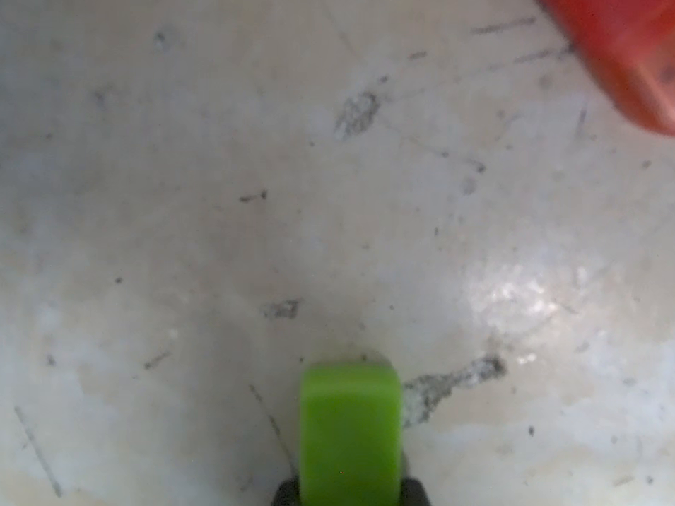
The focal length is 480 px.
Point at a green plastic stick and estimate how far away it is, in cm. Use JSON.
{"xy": [348, 395], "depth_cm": 7.6}
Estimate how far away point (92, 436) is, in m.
0.086
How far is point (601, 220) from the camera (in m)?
0.076
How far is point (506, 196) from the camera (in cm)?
7.5
